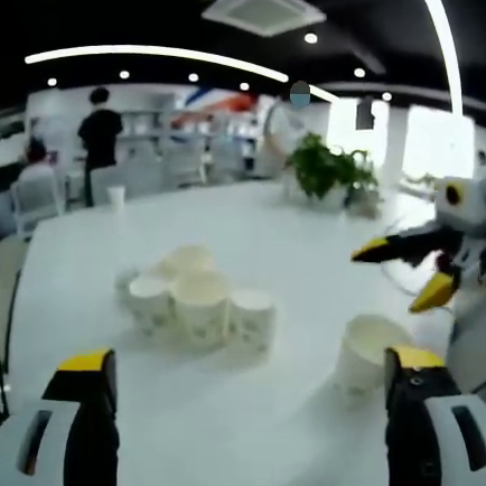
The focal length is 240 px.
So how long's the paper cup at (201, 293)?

9.8 cm or so.

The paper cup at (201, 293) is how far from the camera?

That's 27.1 cm.

